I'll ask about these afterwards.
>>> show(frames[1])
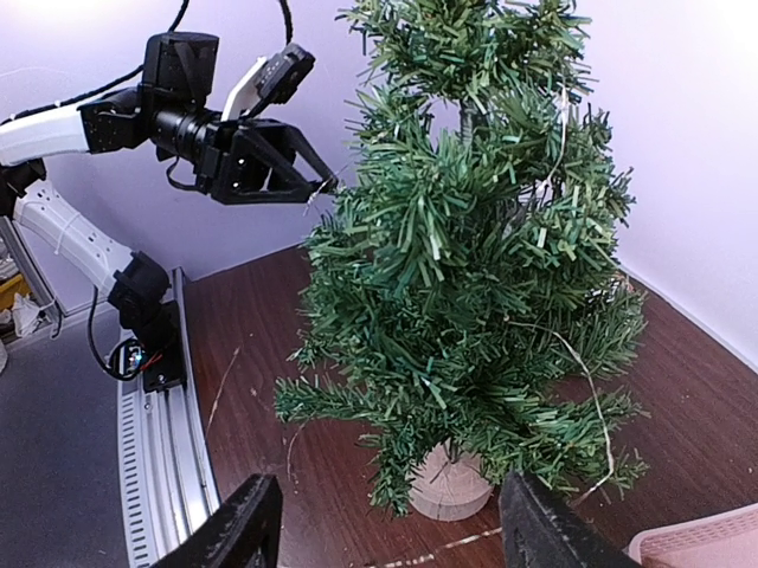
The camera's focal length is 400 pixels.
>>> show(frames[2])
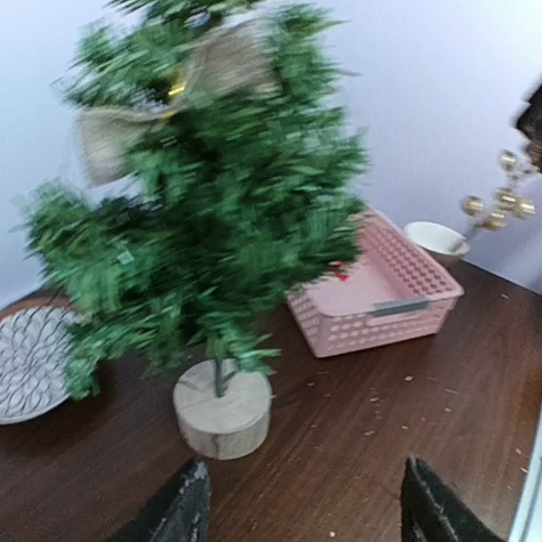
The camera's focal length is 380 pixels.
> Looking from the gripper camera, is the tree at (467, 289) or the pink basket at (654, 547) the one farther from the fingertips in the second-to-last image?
the pink basket
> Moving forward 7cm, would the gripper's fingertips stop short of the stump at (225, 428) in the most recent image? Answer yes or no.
yes
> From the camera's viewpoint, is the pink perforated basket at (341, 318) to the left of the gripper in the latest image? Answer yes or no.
no
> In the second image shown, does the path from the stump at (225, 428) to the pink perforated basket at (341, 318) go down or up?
up
